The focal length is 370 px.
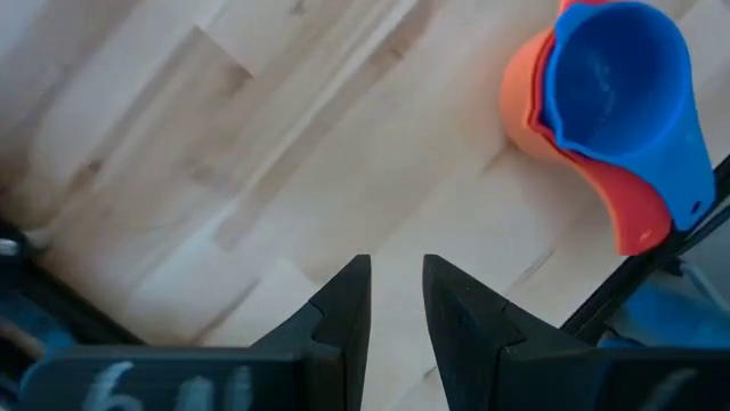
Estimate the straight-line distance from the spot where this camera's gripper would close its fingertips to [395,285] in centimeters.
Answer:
14.7

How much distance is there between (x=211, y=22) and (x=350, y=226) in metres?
0.15

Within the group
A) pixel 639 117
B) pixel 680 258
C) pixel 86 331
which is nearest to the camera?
pixel 639 117

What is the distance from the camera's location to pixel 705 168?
0.652ft

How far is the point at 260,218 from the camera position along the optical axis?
23.9cm

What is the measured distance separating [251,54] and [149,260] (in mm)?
147

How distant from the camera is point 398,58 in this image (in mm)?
230

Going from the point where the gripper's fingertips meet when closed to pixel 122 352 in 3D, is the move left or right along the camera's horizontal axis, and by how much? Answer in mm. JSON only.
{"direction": "left", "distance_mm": 34}

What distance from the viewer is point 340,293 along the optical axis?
78mm

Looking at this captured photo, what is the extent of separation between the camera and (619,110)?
0.707ft

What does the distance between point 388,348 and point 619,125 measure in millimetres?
202

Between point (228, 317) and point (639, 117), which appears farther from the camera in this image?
point (228, 317)

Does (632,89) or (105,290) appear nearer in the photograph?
(632,89)

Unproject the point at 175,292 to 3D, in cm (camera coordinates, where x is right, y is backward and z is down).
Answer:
(-12.7, -24.3, 5.5)

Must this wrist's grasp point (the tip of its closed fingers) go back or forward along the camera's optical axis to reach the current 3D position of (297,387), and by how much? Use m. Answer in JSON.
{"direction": "back", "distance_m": 0.073}

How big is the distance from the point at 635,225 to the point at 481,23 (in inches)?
5.92

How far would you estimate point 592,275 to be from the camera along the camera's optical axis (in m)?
0.26

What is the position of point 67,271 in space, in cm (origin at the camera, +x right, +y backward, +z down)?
(-19.3, -23.5, 4.0)

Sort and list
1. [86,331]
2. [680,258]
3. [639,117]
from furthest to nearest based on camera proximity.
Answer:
[680,258] → [86,331] → [639,117]

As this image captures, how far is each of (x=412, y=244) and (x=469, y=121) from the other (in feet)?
0.29

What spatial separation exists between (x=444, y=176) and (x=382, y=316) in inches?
4.12

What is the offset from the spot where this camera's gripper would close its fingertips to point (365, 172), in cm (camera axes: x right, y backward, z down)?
(-1.1, -13.0, -4.2)

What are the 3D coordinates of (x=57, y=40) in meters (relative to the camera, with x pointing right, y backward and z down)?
(-0.182, -0.215, -0.099)

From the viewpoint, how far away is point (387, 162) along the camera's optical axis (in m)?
0.24

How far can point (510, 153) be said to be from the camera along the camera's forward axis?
24.5cm

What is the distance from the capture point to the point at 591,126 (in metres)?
0.23
